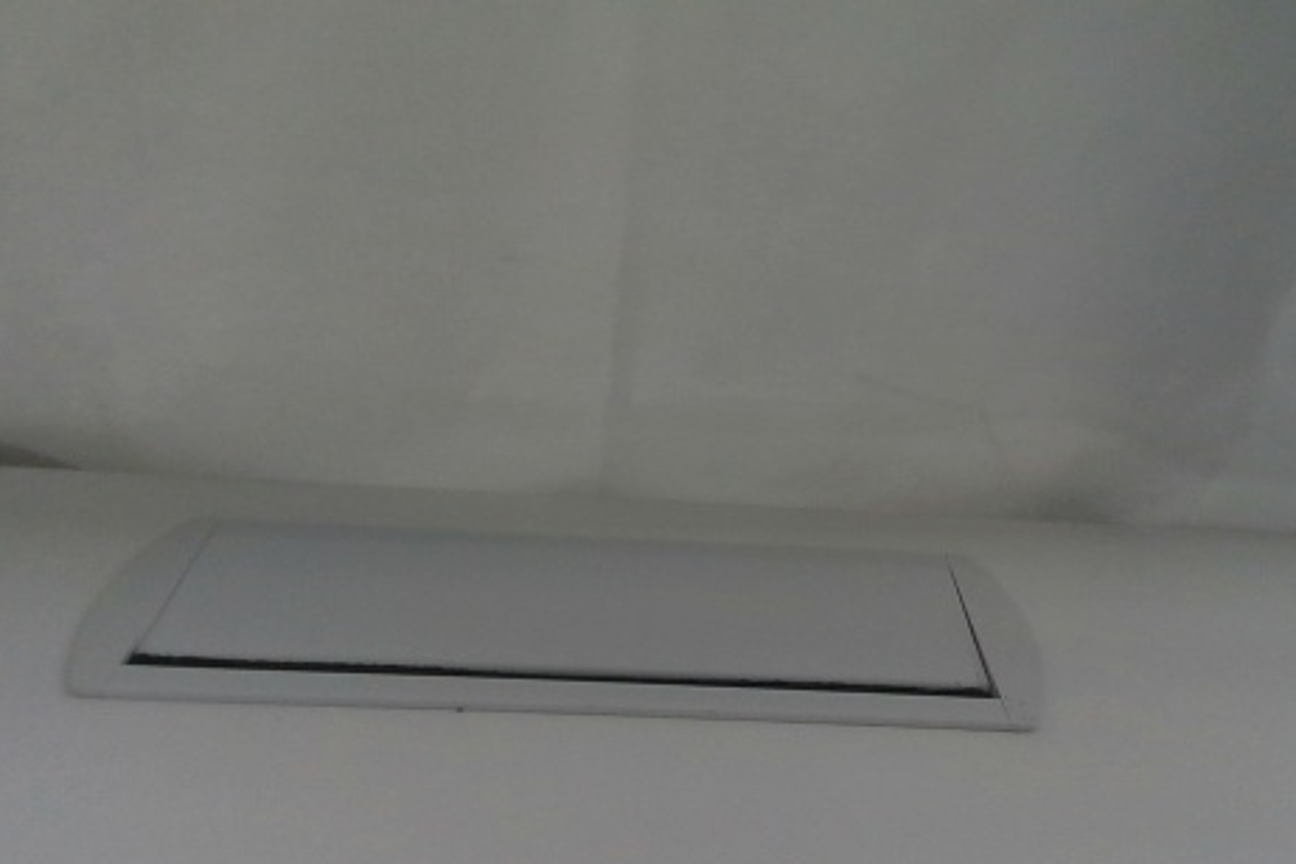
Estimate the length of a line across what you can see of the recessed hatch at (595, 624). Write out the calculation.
Physical size ≈ 34.3 cm
Edge pixels: (95, 606), (1029, 640)
Size in the image = √((1029 − 95)² + (640 − 606)²) = 935 px
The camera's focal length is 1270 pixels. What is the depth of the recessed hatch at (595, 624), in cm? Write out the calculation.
Depth = focal length × physical size ÷ size in the image = 1270 × 34.3 ÷ 935 = 46.6 cm
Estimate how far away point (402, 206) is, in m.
0.499
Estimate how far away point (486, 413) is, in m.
0.548
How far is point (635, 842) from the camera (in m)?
0.372
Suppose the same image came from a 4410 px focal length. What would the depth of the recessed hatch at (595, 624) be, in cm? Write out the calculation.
Depth = focal length × physical size ÷ size in the image = 4410 × 34.3 ÷ 935 = 161.8 cm
